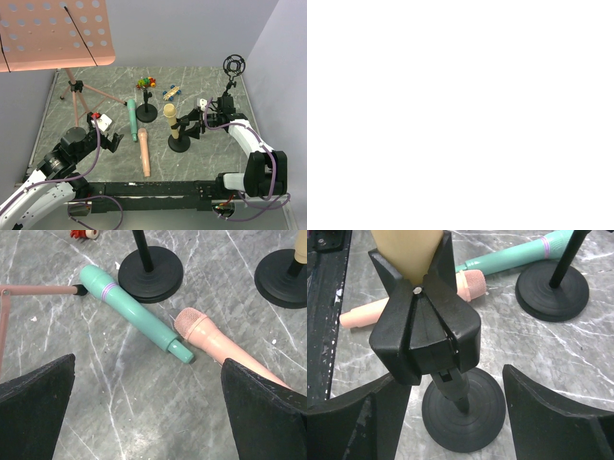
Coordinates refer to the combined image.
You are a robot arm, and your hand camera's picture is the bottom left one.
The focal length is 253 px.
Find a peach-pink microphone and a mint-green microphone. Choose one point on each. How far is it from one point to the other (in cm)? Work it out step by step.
Peach-pink microphone: pixel (214, 341), depth ≈ 34.6 cm
Mint-green microphone: pixel (135, 313), depth ≈ 38.6 cm
Offset in the image plane ≈ 11.9 cm
Depth offset = 38.6 - 34.6 = 4.0 cm
Distance = √(offset in the image plane² + depth offset²) = √(11.9² + 4.0²) = 12.6 cm
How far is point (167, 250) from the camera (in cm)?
45.3
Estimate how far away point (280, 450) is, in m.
0.078
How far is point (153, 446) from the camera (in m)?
0.335
